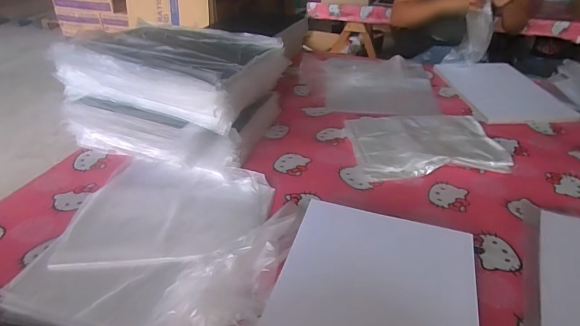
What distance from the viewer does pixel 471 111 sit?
1.060m

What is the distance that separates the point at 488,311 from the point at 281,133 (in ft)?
1.946

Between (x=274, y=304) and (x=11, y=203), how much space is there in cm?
57.7

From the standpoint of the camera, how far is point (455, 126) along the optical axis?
948 millimetres

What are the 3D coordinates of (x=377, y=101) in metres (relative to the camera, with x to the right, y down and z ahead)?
(0.254, -0.178, 1.099)

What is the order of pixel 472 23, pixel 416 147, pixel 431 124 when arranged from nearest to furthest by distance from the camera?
pixel 416 147 < pixel 431 124 < pixel 472 23

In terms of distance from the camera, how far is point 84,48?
78.0 centimetres

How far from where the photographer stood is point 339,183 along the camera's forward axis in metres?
0.779

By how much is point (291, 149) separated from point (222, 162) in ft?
0.651

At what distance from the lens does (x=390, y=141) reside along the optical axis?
0.875m

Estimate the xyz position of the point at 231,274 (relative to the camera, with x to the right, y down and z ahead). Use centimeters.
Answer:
(-8.2, 15.6, 53.3)

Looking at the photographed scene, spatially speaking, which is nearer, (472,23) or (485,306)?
(485,306)

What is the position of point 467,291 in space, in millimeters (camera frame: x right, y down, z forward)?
(231, 168, 494)

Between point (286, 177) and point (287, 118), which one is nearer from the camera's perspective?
point (286, 177)

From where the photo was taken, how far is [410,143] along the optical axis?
2.831 ft

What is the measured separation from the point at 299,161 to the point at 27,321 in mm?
553

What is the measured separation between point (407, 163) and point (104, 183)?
24.86 inches

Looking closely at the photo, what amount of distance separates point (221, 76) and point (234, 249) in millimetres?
320

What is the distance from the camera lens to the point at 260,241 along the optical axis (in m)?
0.563

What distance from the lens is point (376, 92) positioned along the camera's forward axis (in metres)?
1.147

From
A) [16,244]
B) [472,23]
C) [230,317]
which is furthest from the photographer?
[472,23]

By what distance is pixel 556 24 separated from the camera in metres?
1.991

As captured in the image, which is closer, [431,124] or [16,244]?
[16,244]
